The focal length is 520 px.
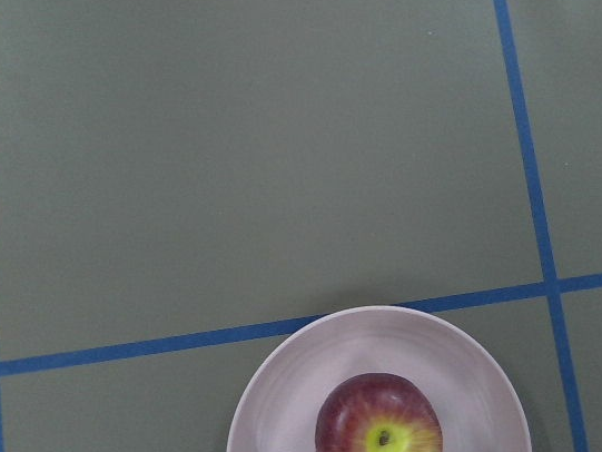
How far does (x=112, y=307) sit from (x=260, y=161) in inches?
5.84

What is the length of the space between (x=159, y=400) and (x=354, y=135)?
0.773 feet

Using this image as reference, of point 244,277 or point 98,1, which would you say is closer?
point 244,277

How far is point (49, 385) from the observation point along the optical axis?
0.364 metres

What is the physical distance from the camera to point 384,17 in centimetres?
39.7

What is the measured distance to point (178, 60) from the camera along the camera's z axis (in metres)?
0.394

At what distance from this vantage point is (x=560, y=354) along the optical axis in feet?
1.184

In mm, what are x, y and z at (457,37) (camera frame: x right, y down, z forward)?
(120, -144, 394)

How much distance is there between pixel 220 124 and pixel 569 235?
27.0cm

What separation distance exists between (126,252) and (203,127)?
0.106 metres

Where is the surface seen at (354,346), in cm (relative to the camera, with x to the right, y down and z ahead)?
(3.7, 8.4, 35.6)

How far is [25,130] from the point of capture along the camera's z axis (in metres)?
0.388

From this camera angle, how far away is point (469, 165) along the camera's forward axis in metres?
0.381

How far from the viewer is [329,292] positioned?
37.0 cm

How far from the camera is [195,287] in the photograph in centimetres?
37.1

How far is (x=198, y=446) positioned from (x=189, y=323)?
8.5cm

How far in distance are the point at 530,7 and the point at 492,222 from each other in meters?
0.172

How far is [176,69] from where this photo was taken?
39.3 cm

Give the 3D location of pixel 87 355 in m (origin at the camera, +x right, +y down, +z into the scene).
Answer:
(-0.150, 0.091, 0.366)

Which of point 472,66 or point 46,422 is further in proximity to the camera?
point 472,66
